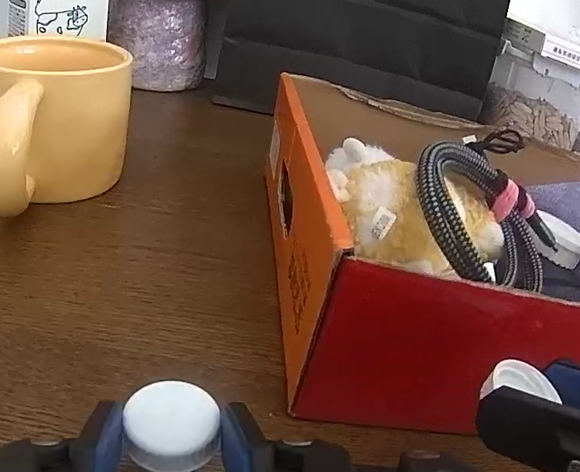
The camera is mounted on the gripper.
[request] how far away is pixel (89, 1) from the camera in this shot
A) 1971 millimetres
B) 432 millimetres
C) 923 millimetres
D) 4210 millimetres
[reply] B)
[request] What's the depth to pixel (578, 76)?
A) 163 millimetres
B) 497 millimetres
C) 237 millimetres
D) 343 millimetres
[reply] B)
[request] I'd like the distance from the camera to pixel (516, 192).
A) 60 millimetres
B) 129 millimetres
C) 275 millimetres
D) 28 millimetres
[reply] C)
[request] Tell me the distance from the viewpoint to pixel (216, 120).
A) 740 millimetres
B) 474 millimetres
[reply] B)
[request] Measure the straight-line distance from pixel (561, 444) to pixel (89, 1).
A) 454 millimetres
B) 897 millimetres
C) 230 millimetres
[reply] A)
[request] Work out how far pixel (495, 90) is from the camera's viewpoint.
A) 867 millimetres
B) 341 millimetres
C) 544 millimetres
[reply] C)
[request] Is it pixel (181, 56) or pixel (561, 444) that's closer to the camera?
A) pixel (181, 56)
B) pixel (561, 444)
[reply] B)
[request] I want to know how far pixel (578, 76) is from pixel (495, 90).
A) 577 millimetres
B) 89 millimetres
C) 165 millimetres
D) 309 millimetres
[reply] B)
